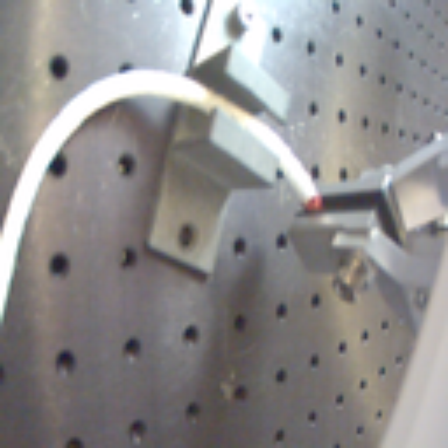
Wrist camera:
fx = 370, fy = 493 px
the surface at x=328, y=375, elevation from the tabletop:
0.000m.
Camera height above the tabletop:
0.123m.
